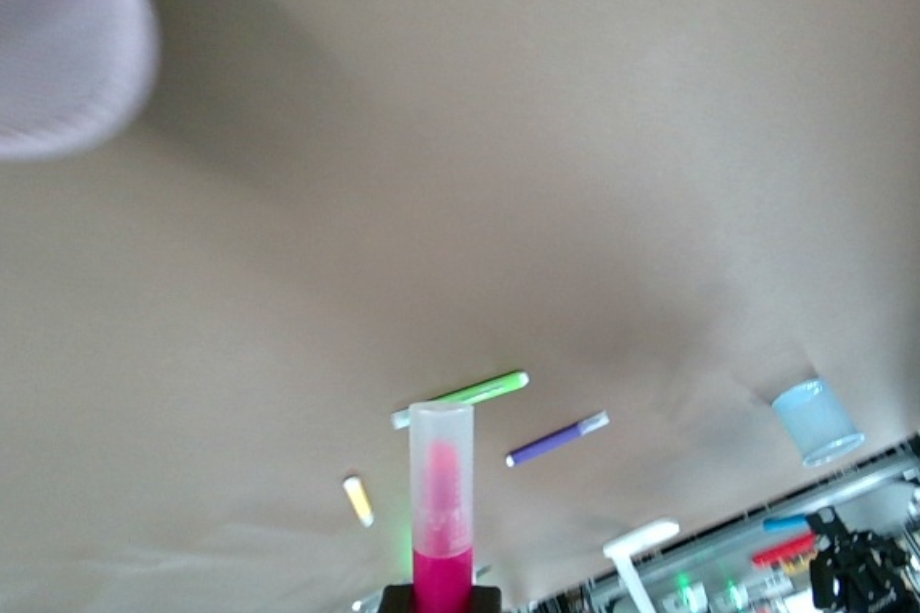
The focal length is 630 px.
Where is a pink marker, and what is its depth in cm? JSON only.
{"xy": [439, 427], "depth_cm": 15.0}
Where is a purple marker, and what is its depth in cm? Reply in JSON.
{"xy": [544, 444], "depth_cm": 75.8}
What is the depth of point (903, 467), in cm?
178.4
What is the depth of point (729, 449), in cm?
106.2
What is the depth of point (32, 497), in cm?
53.0
